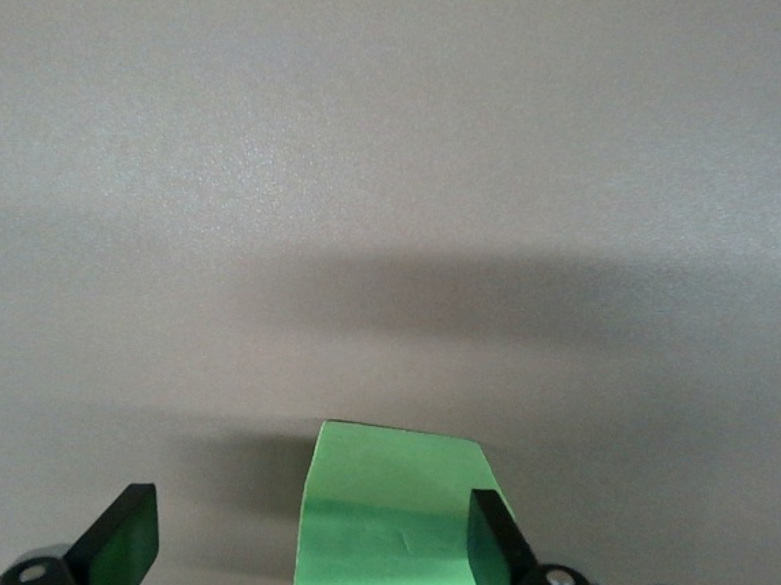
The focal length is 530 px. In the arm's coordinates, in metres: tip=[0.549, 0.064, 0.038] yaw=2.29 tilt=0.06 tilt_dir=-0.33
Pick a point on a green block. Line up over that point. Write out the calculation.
Green block: at (384, 528)
Where the gripper would land: (313, 514)
Offset right in the image ≈ 0.022 m
Offset up in the image ≈ 0.004 m
Image right, in the arm's axes = (cos(yaw), sin(yaw)) = (cos(2.29), sin(2.29)) = (-0.659, 0.752)
Image up, in the arm's axes = (-sin(yaw), cos(yaw)) = (-0.752, -0.659)
Move = offset right * image right + offset up * image up = 0.022 * (-0.659, 0.752) + 0.004 * (-0.752, -0.659) = (-0.018, 0.014) m
Target = tip + move = (0.549, 0.064) + (-0.018, 0.014) = (0.531, 0.078) m
Length of the move = sqrt((-0.018)^2 + 0.014^2) = 0.023 m
Lined up before moving (within 0.02 m)? 0.023 >= 0.02, so no
